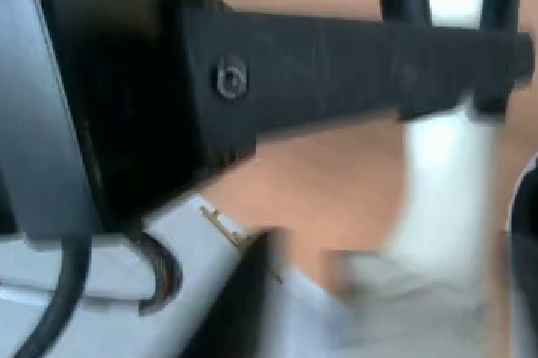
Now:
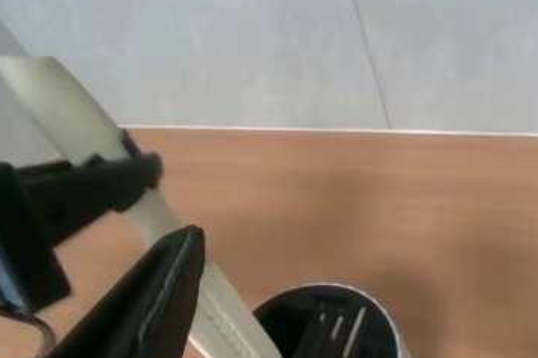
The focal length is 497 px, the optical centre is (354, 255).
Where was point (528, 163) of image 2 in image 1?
out of view
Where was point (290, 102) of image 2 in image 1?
out of view
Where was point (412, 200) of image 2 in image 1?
out of view
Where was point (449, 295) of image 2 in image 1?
out of view
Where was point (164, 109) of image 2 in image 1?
out of view
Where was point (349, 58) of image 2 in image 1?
out of view
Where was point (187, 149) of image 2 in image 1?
out of view
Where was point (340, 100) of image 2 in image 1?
out of view
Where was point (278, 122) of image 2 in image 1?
out of view
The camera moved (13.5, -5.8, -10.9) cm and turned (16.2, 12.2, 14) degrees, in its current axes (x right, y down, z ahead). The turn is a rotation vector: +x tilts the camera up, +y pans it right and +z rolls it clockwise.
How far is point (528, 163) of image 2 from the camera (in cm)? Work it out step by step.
In image 1: out of view, so can't triangulate
Depth by eye ≈ 72.1 cm
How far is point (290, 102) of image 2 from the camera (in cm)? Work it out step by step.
In image 1: out of view, so can't triangulate
Depth by eye ≈ 88.7 cm
